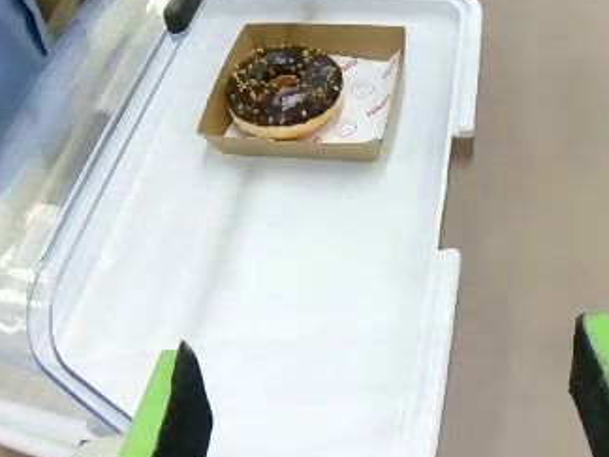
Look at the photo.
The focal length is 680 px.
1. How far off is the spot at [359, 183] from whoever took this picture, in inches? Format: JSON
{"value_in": 19.1}
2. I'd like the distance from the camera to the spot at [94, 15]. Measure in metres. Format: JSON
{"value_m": 0.359}
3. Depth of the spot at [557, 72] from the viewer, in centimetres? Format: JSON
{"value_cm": 52.1}
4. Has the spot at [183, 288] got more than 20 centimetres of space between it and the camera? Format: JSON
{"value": true}
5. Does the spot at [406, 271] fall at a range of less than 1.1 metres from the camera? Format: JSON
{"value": true}
